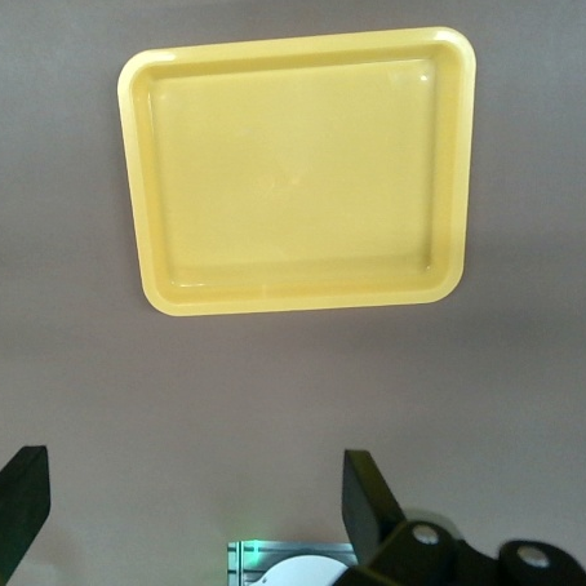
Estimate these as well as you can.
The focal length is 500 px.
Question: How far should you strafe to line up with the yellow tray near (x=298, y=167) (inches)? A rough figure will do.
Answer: The TCP must translate sideways to align with the yellow tray near (x=298, y=167), by 3 in right.

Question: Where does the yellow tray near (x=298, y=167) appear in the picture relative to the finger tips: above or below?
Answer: In the picture, the yellow tray near (x=298, y=167) is above the finger tips.

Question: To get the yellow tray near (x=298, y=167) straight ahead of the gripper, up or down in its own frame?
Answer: In gripper coordinates, the vertical direction toward the yellow tray near (x=298, y=167) is up.

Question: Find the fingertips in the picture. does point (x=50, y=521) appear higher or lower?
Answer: In the picture, point (x=50, y=521) appears lower than the fingertips.

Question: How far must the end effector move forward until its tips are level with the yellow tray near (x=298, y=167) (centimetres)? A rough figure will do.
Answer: The forward distance from the fingertips along the tool axis to the yellow tray near (x=298, y=167) is 37 cm.

